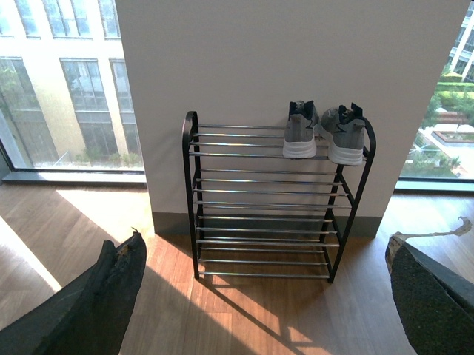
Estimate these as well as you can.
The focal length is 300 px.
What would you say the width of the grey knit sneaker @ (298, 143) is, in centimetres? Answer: 6.9
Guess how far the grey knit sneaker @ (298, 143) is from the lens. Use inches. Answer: 29.0
